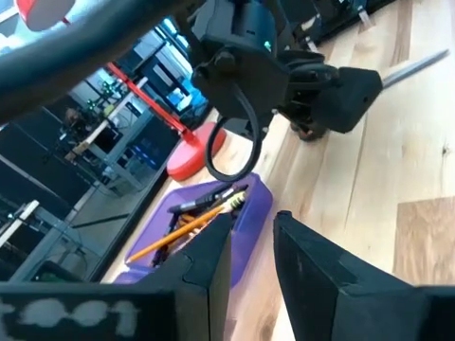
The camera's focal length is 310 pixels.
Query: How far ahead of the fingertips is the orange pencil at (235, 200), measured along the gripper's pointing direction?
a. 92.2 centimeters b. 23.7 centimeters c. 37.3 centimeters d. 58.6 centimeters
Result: b
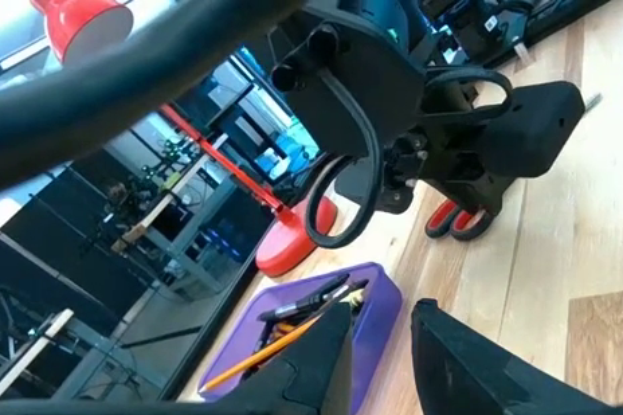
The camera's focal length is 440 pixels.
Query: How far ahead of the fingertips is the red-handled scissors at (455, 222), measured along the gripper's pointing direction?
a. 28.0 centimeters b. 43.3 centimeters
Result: a
